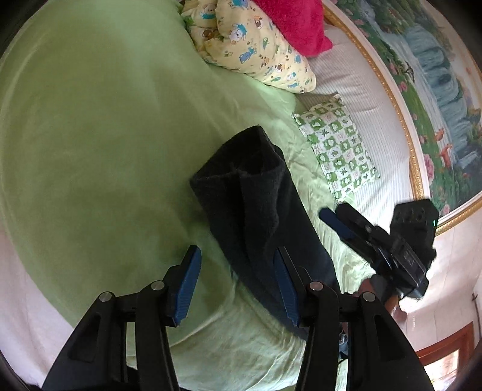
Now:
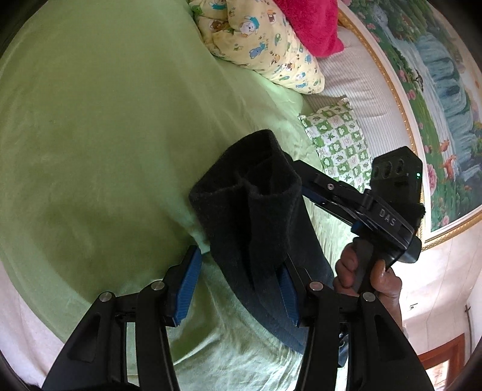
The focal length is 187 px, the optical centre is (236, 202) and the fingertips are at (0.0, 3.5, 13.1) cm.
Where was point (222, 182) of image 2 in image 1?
[219, 171]
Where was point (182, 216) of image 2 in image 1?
[185, 201]
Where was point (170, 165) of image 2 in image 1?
[173, 157]
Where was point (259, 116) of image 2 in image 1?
[251, 116]
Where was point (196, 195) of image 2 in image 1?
[195, 180]
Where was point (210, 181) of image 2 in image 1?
[208, 171]
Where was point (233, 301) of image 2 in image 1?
[233, 279]
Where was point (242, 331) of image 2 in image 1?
[243, 310]
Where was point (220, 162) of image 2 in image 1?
[217, 155]
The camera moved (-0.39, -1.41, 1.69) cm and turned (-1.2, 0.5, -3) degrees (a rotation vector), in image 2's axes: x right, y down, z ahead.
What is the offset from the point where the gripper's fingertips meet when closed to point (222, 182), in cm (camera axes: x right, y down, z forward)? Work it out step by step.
In image 1: (219, 171)
Lens distortion: small
Without the rotation = (219, 171) rotated by (1.2, -0.5, 3) degrees = (219, 166)
Shift in y = 166 - 182 = -16 px
Pixels from centre = 166 - 202 = -36 px
Depth = (focal length * move down - pixels from centre * move ahead) / shift = (187 * (-1.41) - (-36) * 1.69) / (-16) = (-263.67 - (-60.84)) / (-16) = -202.83 / (-16) = 12.7 cm
Right of the camera = (x - centre x) * depth / focal length = (222 - 236) * 12.7 / 187 = -1.0 cm
Down from the camera = (y - centre y) * depth / focal length = (182 - 202) * 12.7 / 187 = -1.4 cm
Offset = (right, down, depth) - fingertips = (-1.0, -1.4, 12.7) - (0.0, 3.5, 13.1) = (-1.0, -4.9, -0.4) cm
Between the fingers? no
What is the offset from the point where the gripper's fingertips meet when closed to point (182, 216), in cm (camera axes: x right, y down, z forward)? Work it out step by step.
In image 1: (185, 201)
Lens distortion: small
Without the rotation = (185, 201) rotated by (1.2, -0.5, 3) degrees = (183, 194)
Shift in y = 194 - 216 = -22 px
Pixels from centre = 194 - 202 = -8 px
Depth = (focal length * move down - pixels from centre * move ahead) / shift = (187 * (-1.41) - (-8) * 1.69) / (-22) = (-263.67 - (-13.52)) / (-22) = -250.15 / (-22) = 11.4 cm
Right of the camera = (x - centre x) * depth / focal length = (182 - 236) * 11.4 / 187 = -3.3 cm
Down from the camera = (y - centre y) * depth / focal length = (216 - 202) * 11.4 / 187 = 0.9 cm
Offset = (right, down, depth) - fingertips = (-3.3, 0.9, 11.4) - (0.0, 3.5, 13.1) = (-3.3, -2.6, -1.7) cm
Between the fingers? no
